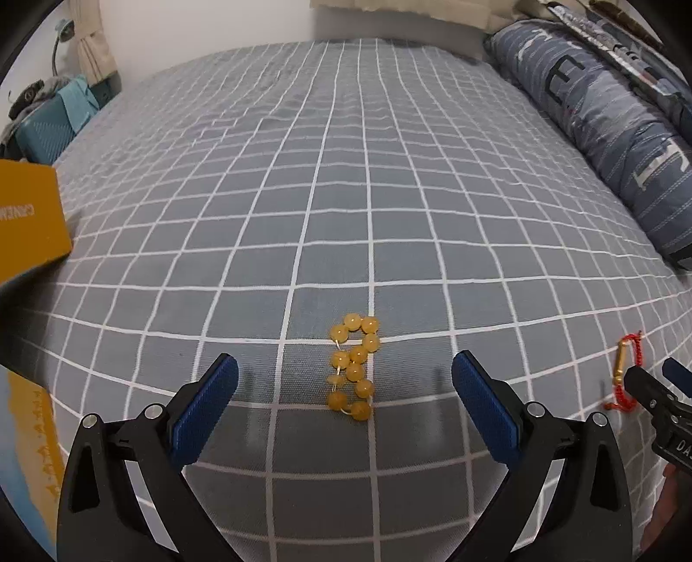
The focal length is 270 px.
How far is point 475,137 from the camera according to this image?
0.33m

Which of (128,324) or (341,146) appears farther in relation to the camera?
(341,146)

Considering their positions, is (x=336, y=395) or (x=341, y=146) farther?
(x=341, y=146)

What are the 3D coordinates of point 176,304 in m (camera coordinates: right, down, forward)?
(-0.114, 0.014, 0.155)

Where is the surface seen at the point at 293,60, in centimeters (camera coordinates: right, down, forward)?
(-13.7, -60.0, 51.7)

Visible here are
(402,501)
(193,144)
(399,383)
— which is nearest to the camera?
(402,501)

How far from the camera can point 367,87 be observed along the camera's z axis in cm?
42.5

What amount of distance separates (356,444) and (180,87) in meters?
0.86

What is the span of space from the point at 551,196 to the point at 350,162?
0.26 m

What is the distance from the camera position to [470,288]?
0.17m

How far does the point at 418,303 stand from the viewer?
6.29 inches

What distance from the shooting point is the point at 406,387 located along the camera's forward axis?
0.13 meters

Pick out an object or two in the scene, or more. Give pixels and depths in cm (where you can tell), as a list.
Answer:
- yellow box (30, 216)
- grey checked bedsheet (346, 195): 22.2 cm
- yellow bead bracelet (354, 365)
- rolled blue duvet (606, 130)
- teal suitcase (43, 134)

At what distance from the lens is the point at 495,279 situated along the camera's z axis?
0.561 feet

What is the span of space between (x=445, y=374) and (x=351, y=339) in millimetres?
57

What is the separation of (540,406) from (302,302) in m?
0.14

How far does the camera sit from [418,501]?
0.09 meters

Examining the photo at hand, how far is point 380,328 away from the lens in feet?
0.49
